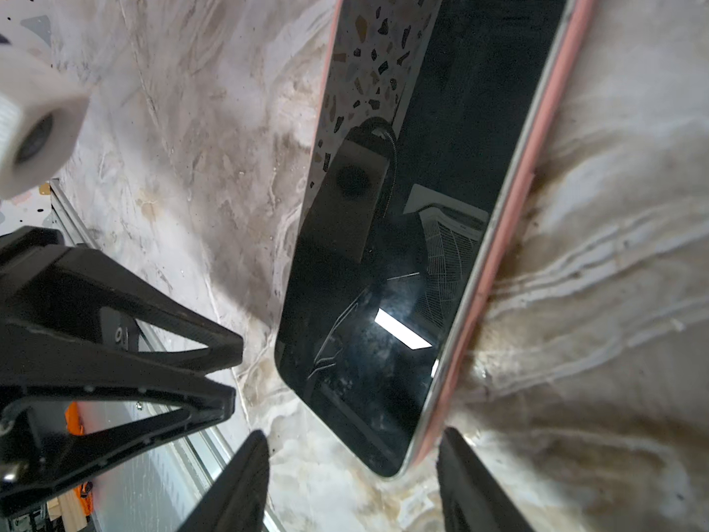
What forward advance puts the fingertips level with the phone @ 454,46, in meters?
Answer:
0.036m.
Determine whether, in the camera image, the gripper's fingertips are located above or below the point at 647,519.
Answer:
Above.
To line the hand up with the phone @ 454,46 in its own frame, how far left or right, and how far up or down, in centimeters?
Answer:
Right by 2.7cm, up by 9.4cm.
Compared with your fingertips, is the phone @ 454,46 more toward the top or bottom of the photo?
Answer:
Top.
